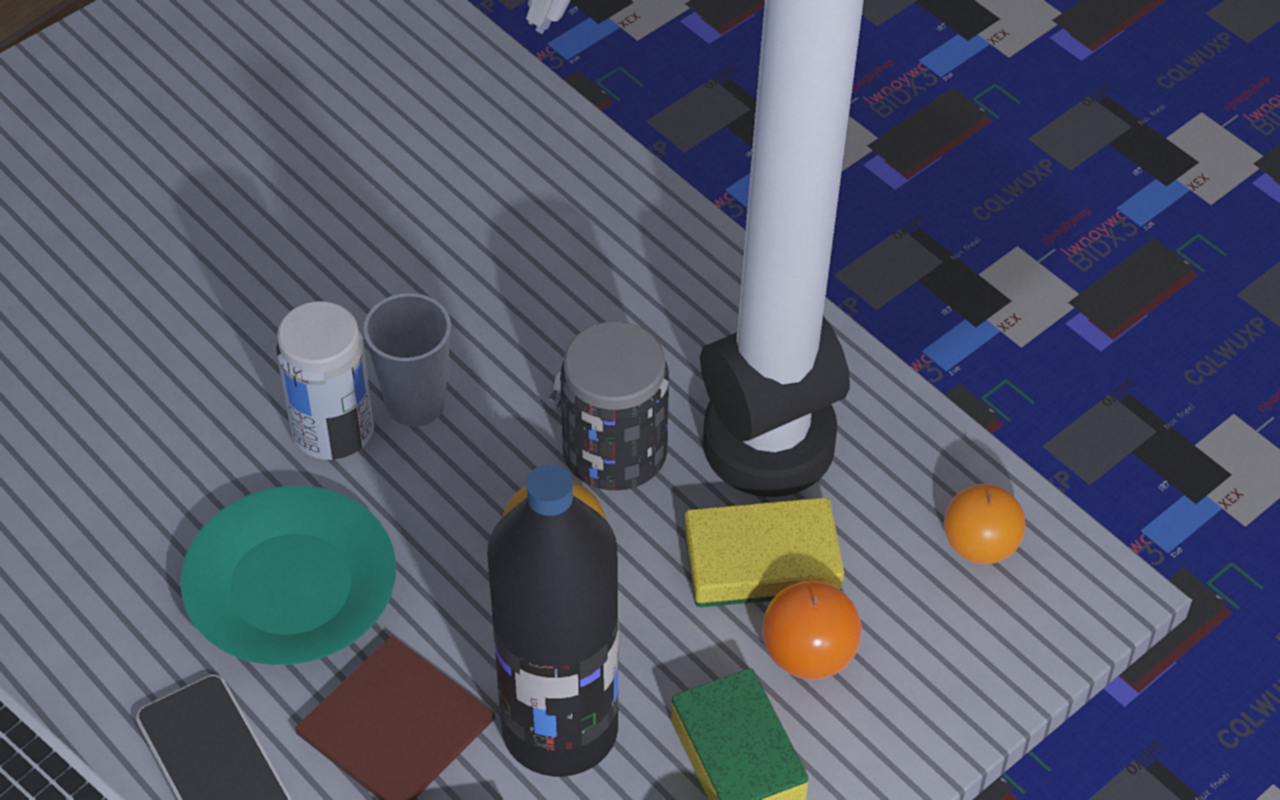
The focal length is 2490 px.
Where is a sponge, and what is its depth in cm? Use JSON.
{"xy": [738, 741], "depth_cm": 181.0}
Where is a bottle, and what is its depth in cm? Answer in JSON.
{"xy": [555, 627], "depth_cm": 166.9}
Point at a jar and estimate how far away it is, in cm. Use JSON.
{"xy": [614, 406], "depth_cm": 190.0}
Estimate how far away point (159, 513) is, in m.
1.974
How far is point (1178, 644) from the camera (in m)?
2.868
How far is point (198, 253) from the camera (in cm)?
214.0
